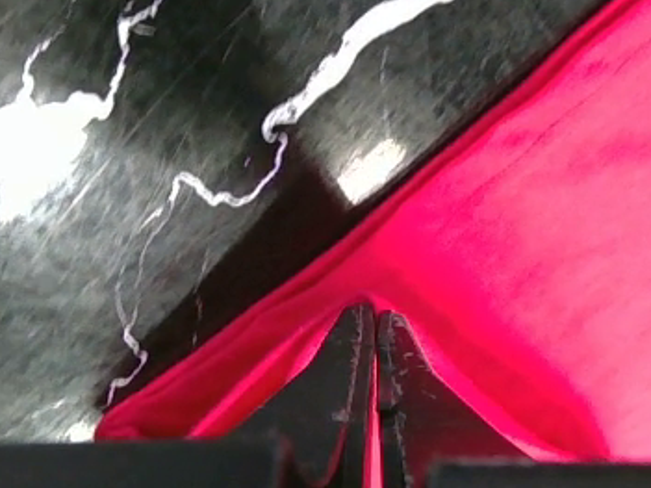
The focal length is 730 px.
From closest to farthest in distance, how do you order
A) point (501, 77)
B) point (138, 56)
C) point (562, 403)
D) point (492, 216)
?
point (138, 56) → point (501, 77) → point (492, 216) → point (562, 403)

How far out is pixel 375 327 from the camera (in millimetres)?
136

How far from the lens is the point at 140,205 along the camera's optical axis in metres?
0.161

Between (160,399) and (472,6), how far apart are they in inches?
4.92

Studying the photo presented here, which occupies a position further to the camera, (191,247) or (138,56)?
(191,247)

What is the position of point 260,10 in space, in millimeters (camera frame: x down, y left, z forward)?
(-46, 12, 142)

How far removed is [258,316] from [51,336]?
49mm

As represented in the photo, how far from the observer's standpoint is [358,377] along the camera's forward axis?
0.105 meters

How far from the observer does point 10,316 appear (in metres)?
0.169

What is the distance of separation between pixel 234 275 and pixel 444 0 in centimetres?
8.1

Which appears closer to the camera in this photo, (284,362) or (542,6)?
(542,6)

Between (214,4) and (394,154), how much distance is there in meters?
0.055

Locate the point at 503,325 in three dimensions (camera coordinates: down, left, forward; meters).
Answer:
(0.025, -0.055, 0.218)

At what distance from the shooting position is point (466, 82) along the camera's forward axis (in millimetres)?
164

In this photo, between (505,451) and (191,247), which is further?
(191,247)

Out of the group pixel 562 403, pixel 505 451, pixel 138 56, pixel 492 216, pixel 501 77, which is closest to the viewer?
pixel 505 451

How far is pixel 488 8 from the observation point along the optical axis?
0.506ft

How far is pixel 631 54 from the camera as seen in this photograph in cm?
17.0

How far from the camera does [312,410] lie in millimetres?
92

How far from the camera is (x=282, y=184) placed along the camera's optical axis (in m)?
0.167

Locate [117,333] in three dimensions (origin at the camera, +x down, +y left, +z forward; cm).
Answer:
(2.2, 5.0, 18.0)

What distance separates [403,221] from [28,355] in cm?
9.5

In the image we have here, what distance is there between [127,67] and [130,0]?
1.3 cm
